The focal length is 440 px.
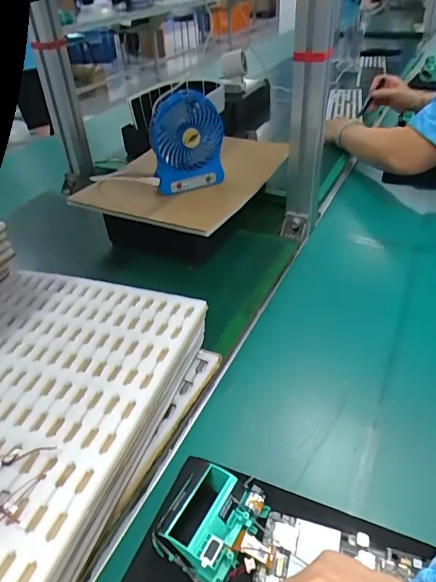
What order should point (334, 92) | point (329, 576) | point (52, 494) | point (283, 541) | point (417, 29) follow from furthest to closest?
point (417, 29) → point (334, 92) → point (283, 541) → point (52, 494) → point (329, 576)

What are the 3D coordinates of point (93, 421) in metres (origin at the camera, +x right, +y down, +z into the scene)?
(-0.096, 0.101, 0.342)

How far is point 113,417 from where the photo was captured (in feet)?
1.128

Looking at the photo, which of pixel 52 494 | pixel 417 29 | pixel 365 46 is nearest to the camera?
pixel 52 494

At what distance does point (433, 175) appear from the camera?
76.9 centimetres

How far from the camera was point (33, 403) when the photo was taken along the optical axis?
356 mm

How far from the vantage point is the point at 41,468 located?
31.0cm

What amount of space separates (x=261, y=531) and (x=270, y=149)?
23.96 inches

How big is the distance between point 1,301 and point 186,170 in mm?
320

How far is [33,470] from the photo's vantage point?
0.309m

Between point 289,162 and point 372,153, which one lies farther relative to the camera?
point 372,153

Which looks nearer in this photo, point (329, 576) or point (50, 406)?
point (329, 576)

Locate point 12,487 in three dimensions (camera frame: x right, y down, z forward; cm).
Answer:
(-14.0, 13.3, 30.0)

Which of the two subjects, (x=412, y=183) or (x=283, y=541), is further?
(x=412, y=183)

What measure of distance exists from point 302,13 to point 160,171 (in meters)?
0.266

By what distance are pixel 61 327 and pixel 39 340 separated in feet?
0.077

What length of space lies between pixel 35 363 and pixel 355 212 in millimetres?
564

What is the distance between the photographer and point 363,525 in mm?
337

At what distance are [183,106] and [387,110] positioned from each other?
0.656 meters

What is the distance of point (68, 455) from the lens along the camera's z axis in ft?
1.042

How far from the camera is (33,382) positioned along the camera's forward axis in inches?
14.68

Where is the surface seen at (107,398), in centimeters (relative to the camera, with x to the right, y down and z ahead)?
(-9.0, 8.7, 35.7)

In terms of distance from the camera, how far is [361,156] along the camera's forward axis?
0.841m
